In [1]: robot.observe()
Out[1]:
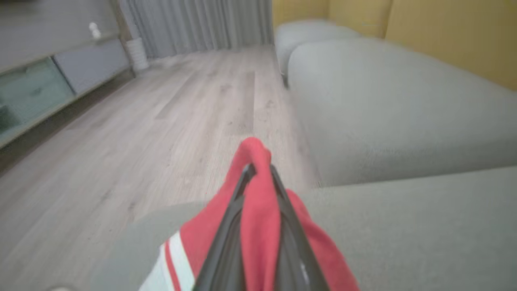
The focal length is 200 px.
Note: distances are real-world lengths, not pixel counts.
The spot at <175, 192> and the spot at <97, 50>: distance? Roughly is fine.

Looks like 1.9 m.

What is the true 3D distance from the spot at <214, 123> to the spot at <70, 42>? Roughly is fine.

Straight line: 1.9 m.

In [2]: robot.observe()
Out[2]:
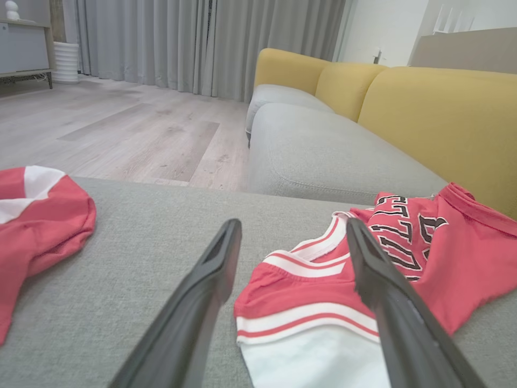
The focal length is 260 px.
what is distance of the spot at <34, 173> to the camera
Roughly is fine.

Approximately 0.3 m.

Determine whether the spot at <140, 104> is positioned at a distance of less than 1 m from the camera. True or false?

False

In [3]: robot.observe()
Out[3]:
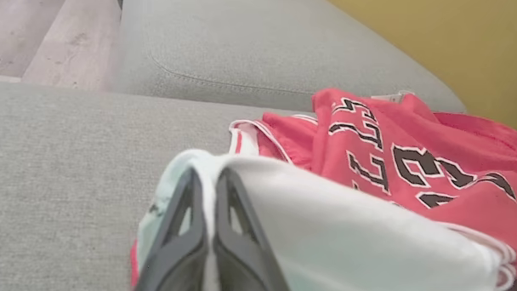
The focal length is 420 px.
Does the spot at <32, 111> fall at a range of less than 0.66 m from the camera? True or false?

True

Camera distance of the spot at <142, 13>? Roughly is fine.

The depth is 0.7 m.

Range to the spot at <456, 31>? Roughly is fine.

Maybe 0.8 m.

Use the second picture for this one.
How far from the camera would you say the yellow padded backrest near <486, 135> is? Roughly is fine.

Depth: 0.7 m.

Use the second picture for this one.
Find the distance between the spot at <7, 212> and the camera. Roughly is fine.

Its depth is about 0.2 m.

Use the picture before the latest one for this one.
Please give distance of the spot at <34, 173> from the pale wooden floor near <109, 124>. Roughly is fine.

About 1.7 m, straight-line.

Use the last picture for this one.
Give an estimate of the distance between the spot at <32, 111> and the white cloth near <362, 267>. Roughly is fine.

Just about 0.3 m.

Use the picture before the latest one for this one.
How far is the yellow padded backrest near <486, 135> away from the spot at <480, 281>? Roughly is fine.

Looks like 0.6 m.

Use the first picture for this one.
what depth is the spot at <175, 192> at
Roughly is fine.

0.9 m or so.

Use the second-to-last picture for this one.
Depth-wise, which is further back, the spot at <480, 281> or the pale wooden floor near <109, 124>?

The pale wooden floor near <109, 124> is more distant.

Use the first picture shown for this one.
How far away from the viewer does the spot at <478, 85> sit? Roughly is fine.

0.6 m.

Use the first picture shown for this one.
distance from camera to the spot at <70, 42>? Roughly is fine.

The spot at <70, 42> sits about 1.8 m away.

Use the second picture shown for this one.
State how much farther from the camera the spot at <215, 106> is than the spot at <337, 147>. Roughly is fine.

About 2.1 m.

